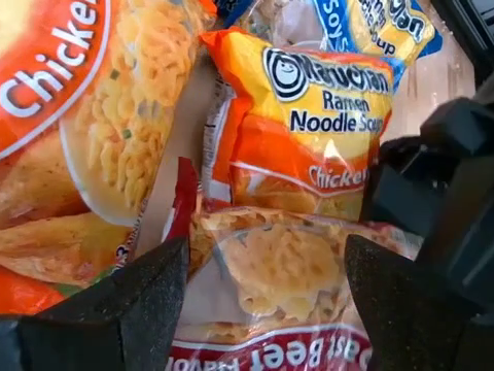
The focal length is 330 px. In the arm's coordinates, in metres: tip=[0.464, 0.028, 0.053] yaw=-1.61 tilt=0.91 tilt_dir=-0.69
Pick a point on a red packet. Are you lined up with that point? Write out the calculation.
Red packet: at (283, 278)
Where the gripper would land, going straight down: (247, 250)
Error right in the picture ≈ 0.013 m
Error up in the picture ≈ -0.009 m
Picture right, in the arm's axes = (cos(yaw), sin(yaw)) = (cos(-1.61), sin(-1.61)) = (-0.039, -0.999)
Picture up, in the arm's axes = (-sin(yaw), cos(yaw)) = (0.999, -0.039)
Move = error right · picture right + error up · picture up = 0.013 · (-0.039, -0.999) + (-0.009) · (0.999, -0.039) = (-0.009, -0.013) m
Goal = tip + move = (0.464, 0.028) + (-0.009, -0.013) = (0.455, 0.015) m
Distance to move = √((-0.009)² + (-0.013)²) = 0.016 m
Lined up (within 0.02 m)? 0.016 < 0.02, so yes
